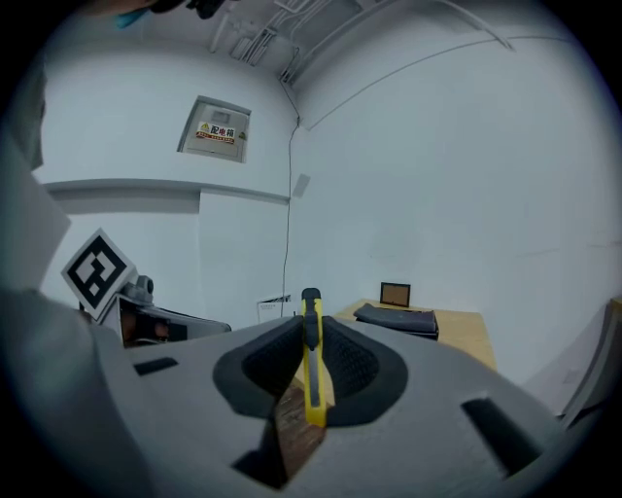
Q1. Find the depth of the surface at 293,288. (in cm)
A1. 120.1 centimeters

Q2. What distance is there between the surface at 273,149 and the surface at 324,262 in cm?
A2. 99.6 centimeters

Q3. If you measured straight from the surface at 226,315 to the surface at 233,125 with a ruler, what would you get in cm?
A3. 141.1 centimeters

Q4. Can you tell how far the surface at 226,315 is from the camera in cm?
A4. 83.8 centimeters

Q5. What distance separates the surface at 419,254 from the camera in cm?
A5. 59.4 centimeters

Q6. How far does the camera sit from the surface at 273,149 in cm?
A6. 105.9 centimeters

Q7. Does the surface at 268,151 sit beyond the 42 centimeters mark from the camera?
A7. yes

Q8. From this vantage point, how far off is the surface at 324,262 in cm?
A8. 103.5 centimeters

